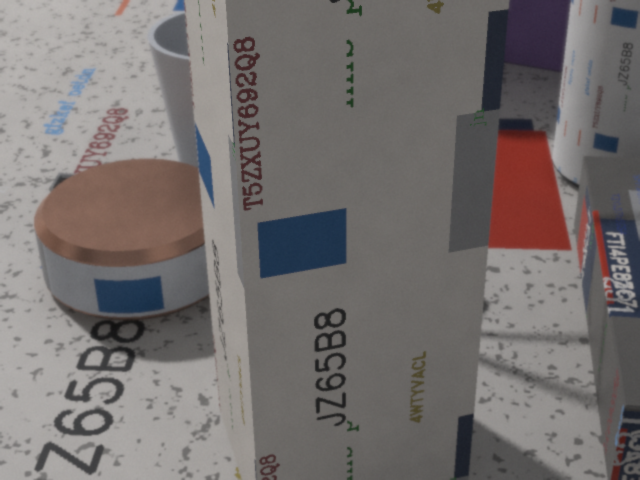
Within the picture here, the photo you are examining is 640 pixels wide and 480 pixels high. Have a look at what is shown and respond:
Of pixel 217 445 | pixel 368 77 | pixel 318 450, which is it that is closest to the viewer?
pixel 368 77

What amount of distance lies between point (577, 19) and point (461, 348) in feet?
0.745

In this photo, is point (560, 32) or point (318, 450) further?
point (560, 32)

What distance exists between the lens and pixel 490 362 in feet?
1.387

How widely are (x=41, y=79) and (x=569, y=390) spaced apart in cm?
39.2

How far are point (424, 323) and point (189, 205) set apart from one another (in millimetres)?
168

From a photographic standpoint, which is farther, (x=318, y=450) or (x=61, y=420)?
(x=61, y=420)

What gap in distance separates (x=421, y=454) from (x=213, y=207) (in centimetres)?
10.6

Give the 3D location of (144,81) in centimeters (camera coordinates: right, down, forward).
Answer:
(-10.6, -9.6, 64.8)

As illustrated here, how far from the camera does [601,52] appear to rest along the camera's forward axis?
19.23 inches

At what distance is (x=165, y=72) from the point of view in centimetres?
49.8

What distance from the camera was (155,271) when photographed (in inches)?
17.05

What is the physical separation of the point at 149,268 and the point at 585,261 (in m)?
0.183

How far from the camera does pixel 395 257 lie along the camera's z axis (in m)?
0.304

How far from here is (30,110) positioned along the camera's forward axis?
61.7 centimetres

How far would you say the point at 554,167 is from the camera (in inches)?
21.76

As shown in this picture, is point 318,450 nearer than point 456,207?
No

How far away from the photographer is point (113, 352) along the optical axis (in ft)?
1.416

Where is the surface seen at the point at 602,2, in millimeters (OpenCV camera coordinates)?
(126, -106, 477)

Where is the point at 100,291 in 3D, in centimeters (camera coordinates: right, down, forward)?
(-8.9, 2.1, 43.7)

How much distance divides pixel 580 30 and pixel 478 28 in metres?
0.240

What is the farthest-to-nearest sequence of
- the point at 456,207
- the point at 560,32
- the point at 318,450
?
the point at 560,32
the point at 318,450
the point at 456,207

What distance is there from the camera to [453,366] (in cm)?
33.3
